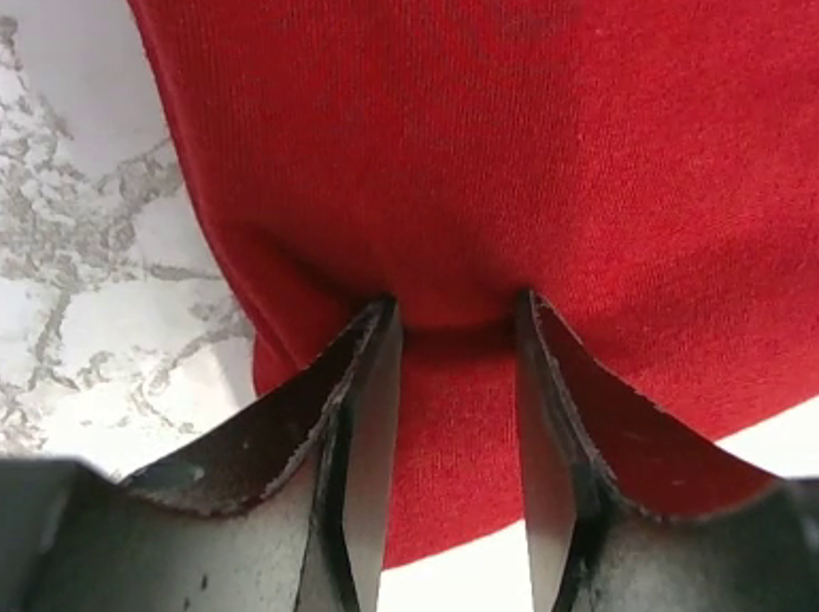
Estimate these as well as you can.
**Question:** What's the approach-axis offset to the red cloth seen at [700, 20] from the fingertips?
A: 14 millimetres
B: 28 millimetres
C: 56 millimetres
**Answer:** B

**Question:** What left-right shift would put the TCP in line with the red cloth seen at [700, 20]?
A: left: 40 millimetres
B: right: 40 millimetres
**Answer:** B

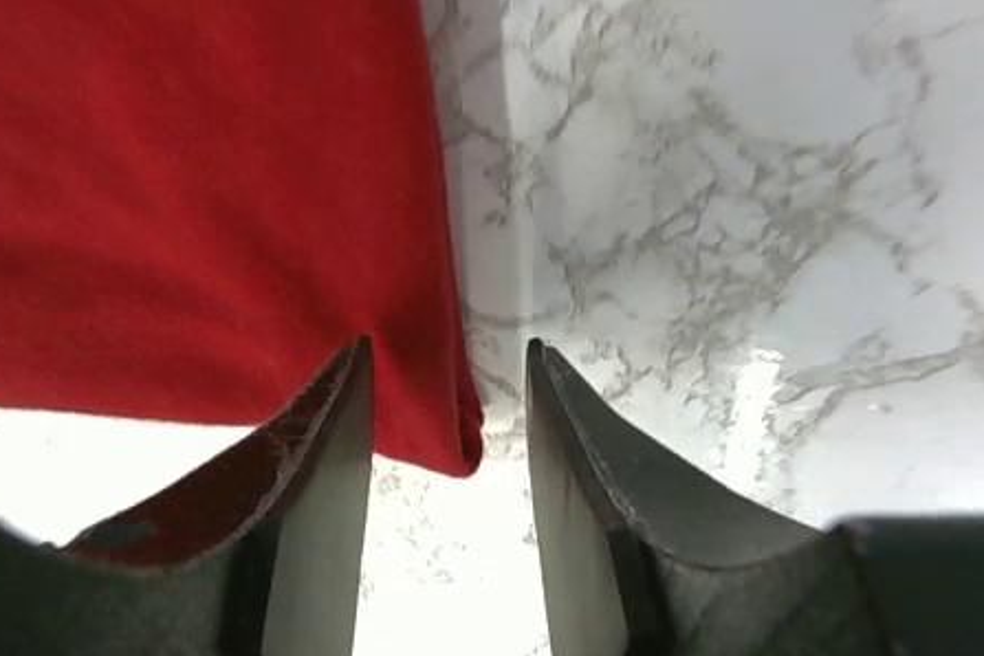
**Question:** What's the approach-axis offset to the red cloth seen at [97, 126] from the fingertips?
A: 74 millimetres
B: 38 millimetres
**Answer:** B

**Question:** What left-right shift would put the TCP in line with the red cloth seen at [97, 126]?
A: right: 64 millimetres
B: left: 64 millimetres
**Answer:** B

